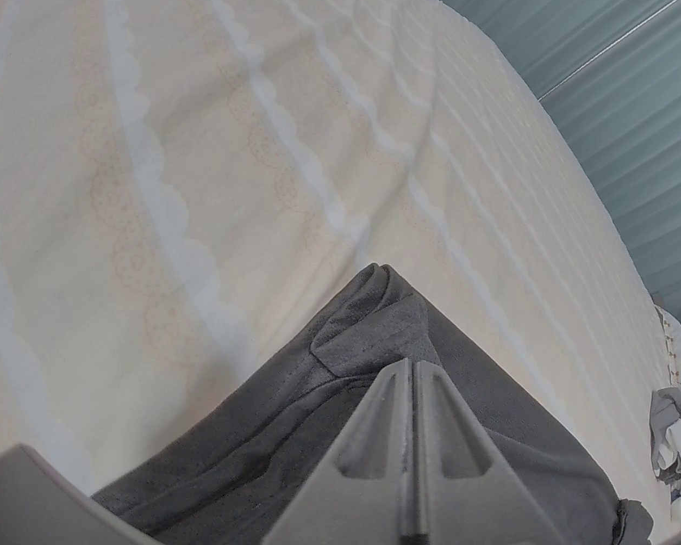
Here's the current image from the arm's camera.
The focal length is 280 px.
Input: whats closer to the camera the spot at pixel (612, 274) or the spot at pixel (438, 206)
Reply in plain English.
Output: Comparing the spot at pixel (612, 274) and the spot at pixel (438, 206), the smaller distance from the camera belongs to the spot at pixel (438, 206).
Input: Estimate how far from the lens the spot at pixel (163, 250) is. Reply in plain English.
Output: Seen from the camera, the spot at pixel (163, 250) lies at a depth of 10.7 cm.
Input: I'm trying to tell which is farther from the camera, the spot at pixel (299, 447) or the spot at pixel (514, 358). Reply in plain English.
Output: Seen from the camera, of the spot at pixel (299, 447) and the spot at pixel (514, 358) the further one is the spot at pixel (514, 358).
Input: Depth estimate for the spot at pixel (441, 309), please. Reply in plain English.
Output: Seen from the camera, the spot at pixel (441, 309) lies at a depth of 16.7 cm.
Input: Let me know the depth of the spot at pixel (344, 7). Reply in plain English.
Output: Relative to the camera, the spot at pixel (344, 7) sits at a depth of 24.3 cm.
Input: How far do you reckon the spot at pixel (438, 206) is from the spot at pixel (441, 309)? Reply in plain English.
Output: The 3D distance between the spot at pixel (438, 206) and the spot at pixel (441, 309) comes to 8.1 cm.
